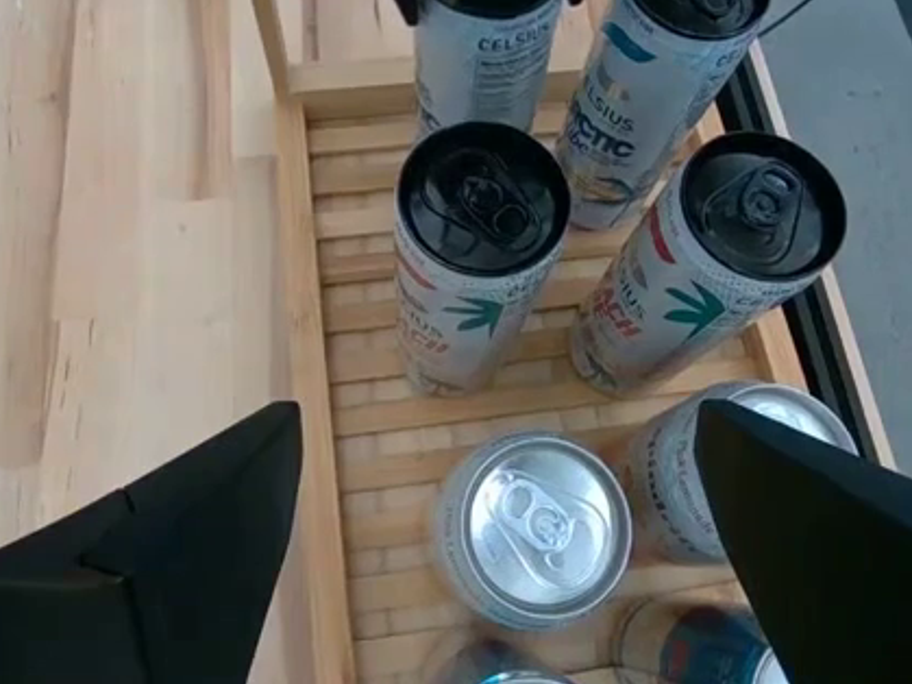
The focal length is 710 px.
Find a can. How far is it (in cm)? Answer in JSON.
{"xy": [691, 3], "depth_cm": 26.1}
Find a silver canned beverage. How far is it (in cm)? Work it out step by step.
Pixel: (482, 35)
Opposite edges: (419, 22), (554, 29)
Size in the image = √((554 − 419)² + (29 − 22)²) = 135 px
Physical size ≈ 5.0 cm
Depth = focal length × physical size ÷ size in the image = 710 × 5.0 ÷ 135 = 26.3 cm
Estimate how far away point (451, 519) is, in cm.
23.0
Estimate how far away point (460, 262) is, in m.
0.219
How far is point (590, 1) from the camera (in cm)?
46.4
